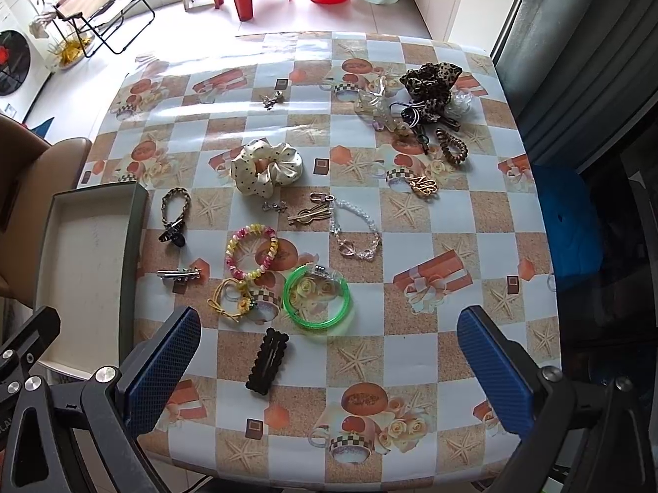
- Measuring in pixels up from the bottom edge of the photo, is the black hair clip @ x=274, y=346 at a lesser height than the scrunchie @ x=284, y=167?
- yes
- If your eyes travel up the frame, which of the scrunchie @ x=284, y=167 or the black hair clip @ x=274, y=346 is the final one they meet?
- the scrunchie
